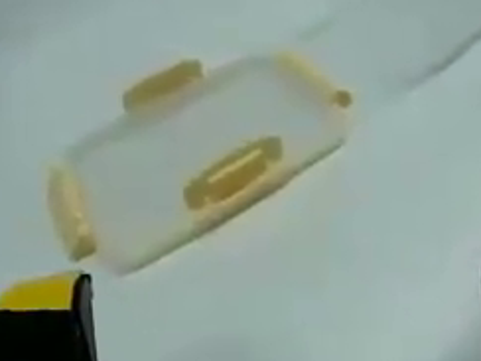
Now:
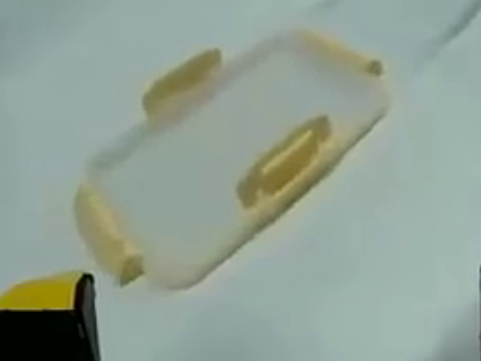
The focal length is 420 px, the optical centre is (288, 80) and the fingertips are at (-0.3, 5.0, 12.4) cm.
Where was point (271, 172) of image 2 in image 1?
[216, 182]
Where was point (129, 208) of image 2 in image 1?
[94, 193]
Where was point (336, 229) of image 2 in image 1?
[271, 243]
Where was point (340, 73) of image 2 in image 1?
[309, 99]
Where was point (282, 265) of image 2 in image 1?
[216, 267]
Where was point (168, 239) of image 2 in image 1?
[120, 227]
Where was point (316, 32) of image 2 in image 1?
[297, 56]
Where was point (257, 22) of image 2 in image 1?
[249, 36]
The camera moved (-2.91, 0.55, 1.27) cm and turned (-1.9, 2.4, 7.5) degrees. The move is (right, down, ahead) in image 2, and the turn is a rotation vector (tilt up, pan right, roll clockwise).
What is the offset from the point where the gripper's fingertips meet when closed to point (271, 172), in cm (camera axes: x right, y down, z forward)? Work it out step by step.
Same point in image 1: (216, 182)
Lens distortion: small
Corrected for the turn = (216, 182) rotated by (1.9, -2.4, -7.5) degrees = (212, 178)
Parallax in x = 212 − 271 = -59 px
Pixels from centre = 212 − 288 = -76 px
Depth = (focal length × move right − pixels from centre × move ahead) ÷ parallax = (420 × (-2.91) − (-76) × 1.27) ÷ (-59) = (-1222.2 − (-96.52)) ÷ (-59) = -1125.68 ÷ (-59) = 19.1 cm
Right of the camera = (x − centre x) × depth ÷ focal length = (271 − 288) × 19.1 ÷ 420 = -0.8 cm
Down from the camera = (y − centre y) × depth ÷ focal length = (172 − 80) × 19.1 ÷ 420 = 4.2 cm
From the fingertips = (right, down, depth) − fingertips = (-0.8, 4.2, 19.1) − (-0.3, 5.0, 12.4) = (-0.5, -0.8, 6.7) cm
Would closing now pinch that exact spot? no
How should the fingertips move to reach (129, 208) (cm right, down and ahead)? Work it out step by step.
Same point in image 1: (94, 193)
Lens distortion: too large to triangulate
Estimated depth ≈ 21.8 cm
Right of the camera ≈ -9.0 cm
Down from the camera ≈ 7.2 cm
From the fingertips = (right, down, depth) − fingertips = (-9.0, 7.2, 21.8) − (-0.3, 5.0, 12.4) = (-8.7, 2.2, 9.4) cm
Would closing now pinch that exact spot? no
